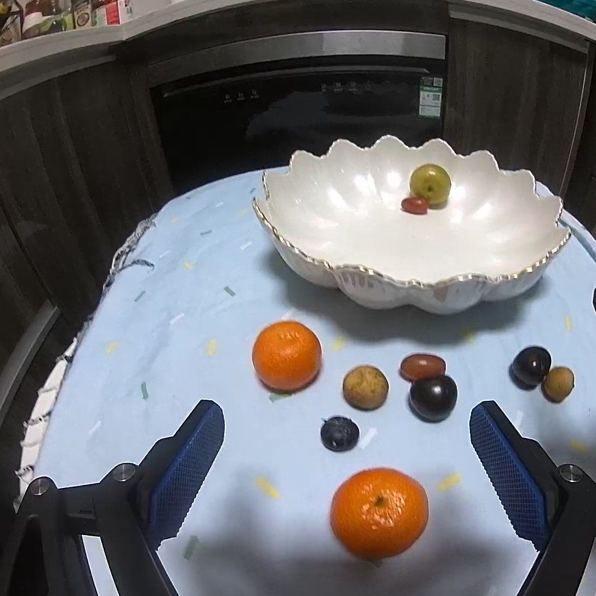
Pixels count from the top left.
1. If you stood where the camera is, facing the same way, which way, left or right, would you turn your head to look straight at the dark plum?
right
2. A time-of-flight sensor at the camera times light round trips. Which gives the longer round trip: the green fruit near (430, 182) or the dark plum?
the green fruit
3. Suppose a sound pulse were emitted from the camera. Which would it hit later, the green fruit near (430, 182) or the tan fruit near (365, 387)?
the green fruit
4. Viewed upside down, would the green fruit near (430, 182) look lower in the photo than the dark plum?
yes
